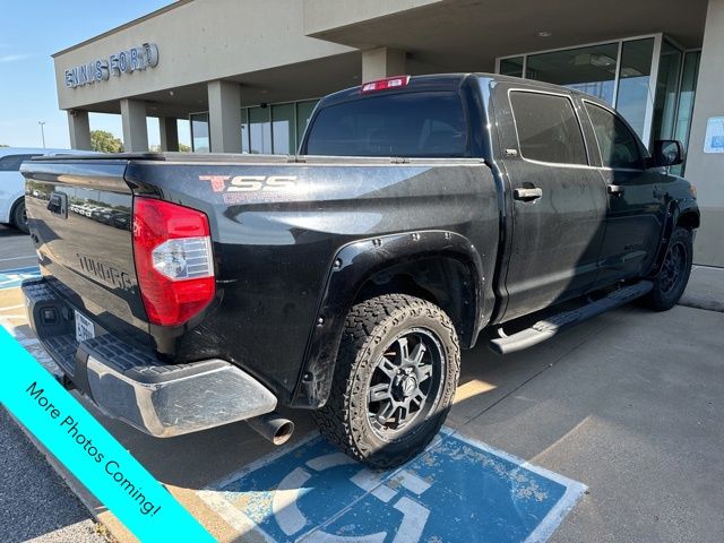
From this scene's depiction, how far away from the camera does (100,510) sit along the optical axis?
7.77ft

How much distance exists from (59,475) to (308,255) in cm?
179

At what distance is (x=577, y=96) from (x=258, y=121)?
707 inches

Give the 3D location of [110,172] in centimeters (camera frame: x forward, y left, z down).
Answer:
(197, 95, -38)

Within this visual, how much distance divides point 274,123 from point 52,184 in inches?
708

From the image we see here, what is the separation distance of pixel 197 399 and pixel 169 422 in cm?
12

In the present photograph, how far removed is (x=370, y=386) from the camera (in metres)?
2.58

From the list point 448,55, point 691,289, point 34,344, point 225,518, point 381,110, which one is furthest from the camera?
point 448,55

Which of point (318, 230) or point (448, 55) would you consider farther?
point (448, 55)

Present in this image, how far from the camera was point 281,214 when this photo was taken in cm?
202

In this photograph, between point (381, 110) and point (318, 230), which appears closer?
point (318, 230)

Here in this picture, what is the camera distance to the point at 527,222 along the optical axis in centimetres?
316

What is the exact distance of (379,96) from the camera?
365 centimetres

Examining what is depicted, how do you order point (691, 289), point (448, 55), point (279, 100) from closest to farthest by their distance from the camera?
point (691, 289)
point (448, 55)
point (279, 100)

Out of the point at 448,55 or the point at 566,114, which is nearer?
the point at 566,114

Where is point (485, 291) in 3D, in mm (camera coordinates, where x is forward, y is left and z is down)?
(3018, -720, 115)

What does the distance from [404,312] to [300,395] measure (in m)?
0.64

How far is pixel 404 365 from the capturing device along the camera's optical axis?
2.68 m

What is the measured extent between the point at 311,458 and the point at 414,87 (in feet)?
7.88

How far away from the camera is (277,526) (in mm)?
2271

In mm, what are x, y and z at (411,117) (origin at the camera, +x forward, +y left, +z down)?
(3471, -329, -1033)

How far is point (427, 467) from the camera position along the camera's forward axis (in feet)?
8.88

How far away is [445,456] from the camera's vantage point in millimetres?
2809
